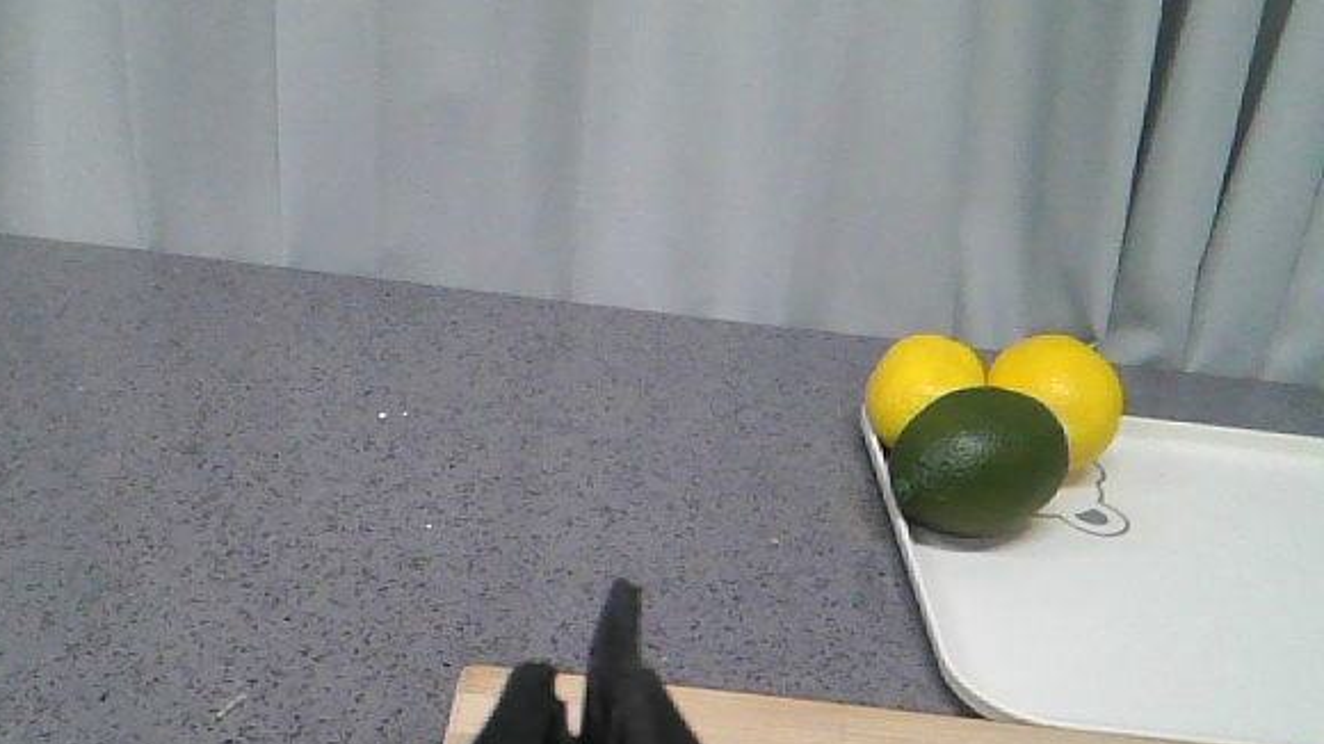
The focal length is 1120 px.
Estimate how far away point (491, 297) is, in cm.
72.0
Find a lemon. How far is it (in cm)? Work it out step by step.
Position in the image: (1058, 370)
Endpoints: (1021, 342), (1112, 438)
Size in the image = sqrt((1112 - 1021)^2 + (438 - 342)^2) = 132 px
True size ≈ 6.6 cm
Depth = focal length * true size / size in the image = 1120 * 6.6 / 132 = 56.0 cm
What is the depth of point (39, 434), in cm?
52.4
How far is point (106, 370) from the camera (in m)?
0.58
